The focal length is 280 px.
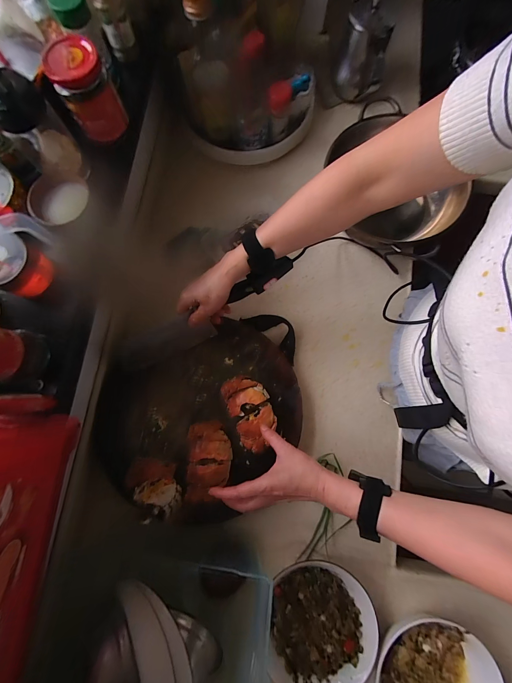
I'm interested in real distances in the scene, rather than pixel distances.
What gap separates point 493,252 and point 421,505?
0.27m

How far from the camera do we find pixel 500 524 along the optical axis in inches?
10.58

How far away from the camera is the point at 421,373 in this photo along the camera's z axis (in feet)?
1.20

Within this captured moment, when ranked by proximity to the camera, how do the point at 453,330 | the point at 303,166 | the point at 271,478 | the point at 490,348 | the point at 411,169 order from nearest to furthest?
the point at 490,348
the point at 453,330
the point at 411,169
the point at 271,478
the point at 303,166

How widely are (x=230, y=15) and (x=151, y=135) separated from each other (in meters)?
0.21

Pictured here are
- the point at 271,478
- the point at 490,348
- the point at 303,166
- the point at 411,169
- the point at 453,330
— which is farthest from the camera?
the point at 303,166

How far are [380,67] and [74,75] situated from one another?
1.743 feet

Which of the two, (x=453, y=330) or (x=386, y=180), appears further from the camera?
(x=386, y=180)

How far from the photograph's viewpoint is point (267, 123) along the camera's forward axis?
0.53m

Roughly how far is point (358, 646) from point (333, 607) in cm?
5.9

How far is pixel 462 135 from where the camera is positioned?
0.21 meters

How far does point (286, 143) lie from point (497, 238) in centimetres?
52.1

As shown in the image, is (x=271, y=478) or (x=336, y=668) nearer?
(x=271, y=478)

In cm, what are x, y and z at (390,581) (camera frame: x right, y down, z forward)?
(22.4, 40.0, 46.1)

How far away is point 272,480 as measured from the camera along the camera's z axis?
358 millimetres

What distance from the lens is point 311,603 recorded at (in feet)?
1.33

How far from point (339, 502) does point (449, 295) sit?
0.26 meters

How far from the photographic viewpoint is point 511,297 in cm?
18.2

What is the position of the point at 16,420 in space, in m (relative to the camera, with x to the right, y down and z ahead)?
(-0.263, 0.086, 0.303)

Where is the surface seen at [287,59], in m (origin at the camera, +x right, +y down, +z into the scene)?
(0.064, -0.574, 0.563)

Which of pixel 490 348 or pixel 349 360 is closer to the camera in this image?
pixel 490 348

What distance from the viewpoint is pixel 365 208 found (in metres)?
0.32

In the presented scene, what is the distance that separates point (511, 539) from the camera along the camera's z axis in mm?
253
